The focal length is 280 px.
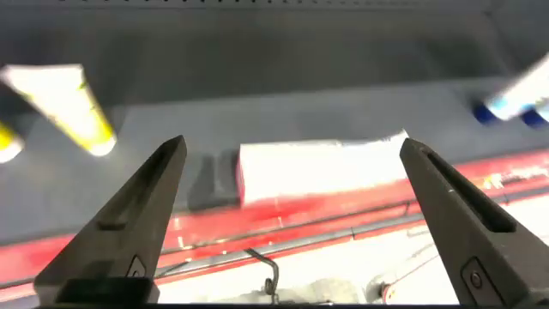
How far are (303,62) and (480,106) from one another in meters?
0.283

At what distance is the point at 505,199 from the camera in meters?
0.421

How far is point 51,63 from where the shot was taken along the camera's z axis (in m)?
0.341

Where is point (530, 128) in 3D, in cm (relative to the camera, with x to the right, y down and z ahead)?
(40.1, -4.9, 45.0)

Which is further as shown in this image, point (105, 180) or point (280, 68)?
point (280, 68)

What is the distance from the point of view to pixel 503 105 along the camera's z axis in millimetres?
401

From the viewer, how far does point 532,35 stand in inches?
22.43

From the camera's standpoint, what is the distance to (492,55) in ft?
1.693

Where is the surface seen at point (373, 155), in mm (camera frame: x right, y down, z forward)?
(98, -4, 285)

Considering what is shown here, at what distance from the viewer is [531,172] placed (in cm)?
42.7

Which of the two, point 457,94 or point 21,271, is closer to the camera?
point 21,271

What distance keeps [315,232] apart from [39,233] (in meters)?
0.286

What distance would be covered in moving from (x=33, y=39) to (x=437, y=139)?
0.546 m

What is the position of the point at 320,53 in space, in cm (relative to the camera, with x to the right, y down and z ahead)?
(6.6, -15.9, 42.6)

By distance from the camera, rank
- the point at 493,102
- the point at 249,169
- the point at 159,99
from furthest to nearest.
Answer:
the point at 493,102, the point at 159,99, the point at 249,169

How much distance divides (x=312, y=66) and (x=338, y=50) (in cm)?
5.8

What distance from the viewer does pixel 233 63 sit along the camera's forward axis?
1.290 feet

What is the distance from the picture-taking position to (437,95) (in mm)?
438

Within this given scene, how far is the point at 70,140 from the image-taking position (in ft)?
1.007

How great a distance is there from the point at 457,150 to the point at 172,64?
40.7cm

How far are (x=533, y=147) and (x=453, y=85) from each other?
14.7 centimetres

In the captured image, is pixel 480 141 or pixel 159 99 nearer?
pixel 159 99

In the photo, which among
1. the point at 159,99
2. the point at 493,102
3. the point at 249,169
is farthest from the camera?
the point at 493,102
